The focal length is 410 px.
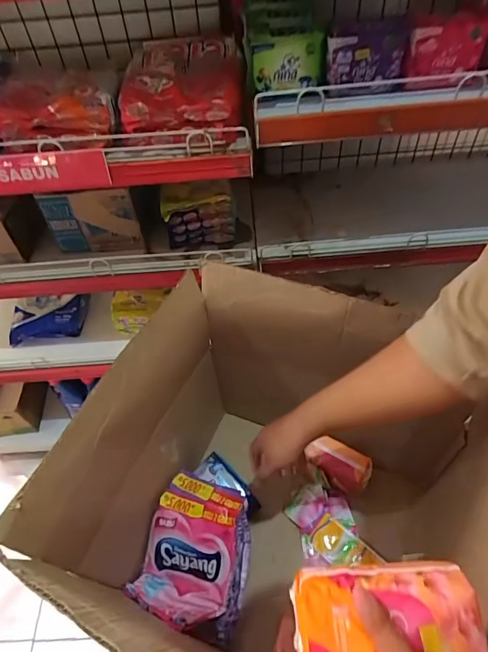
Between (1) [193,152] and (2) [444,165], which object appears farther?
(2) [444,165]

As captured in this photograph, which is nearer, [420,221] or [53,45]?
[53,45]

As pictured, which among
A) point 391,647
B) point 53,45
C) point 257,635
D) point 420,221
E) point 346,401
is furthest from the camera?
point 420,221

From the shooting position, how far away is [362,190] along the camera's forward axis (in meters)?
1.077

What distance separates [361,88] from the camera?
24.05 inches

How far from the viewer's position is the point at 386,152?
1.069 m

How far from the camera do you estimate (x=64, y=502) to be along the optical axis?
0.425m

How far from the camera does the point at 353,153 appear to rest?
41.56 inches

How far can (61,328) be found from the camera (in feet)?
3.419

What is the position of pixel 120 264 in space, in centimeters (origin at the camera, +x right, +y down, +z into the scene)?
(-25.2, -12.6, 83.3)

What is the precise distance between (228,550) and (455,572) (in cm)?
37.1

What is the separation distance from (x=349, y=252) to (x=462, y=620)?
0.660 meters

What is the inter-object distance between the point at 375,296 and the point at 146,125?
744 mm

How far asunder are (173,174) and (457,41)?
46.9 centimetres

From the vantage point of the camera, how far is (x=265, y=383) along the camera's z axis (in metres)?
0.697

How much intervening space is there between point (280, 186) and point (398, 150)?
1.073 feet

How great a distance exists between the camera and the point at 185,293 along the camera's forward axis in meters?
0.545

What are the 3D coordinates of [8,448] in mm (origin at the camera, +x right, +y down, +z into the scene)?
(-702, 365, 1221)

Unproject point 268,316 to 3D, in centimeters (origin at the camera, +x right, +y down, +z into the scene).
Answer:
(3.5, -1.3, 57.4)

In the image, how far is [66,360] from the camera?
1003 millimetres

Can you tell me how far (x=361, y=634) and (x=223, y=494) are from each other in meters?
0.379

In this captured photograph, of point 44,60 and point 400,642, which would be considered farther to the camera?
point 44,60

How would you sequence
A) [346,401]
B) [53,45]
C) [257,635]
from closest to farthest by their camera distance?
[346,401], [257,635], [53,45]
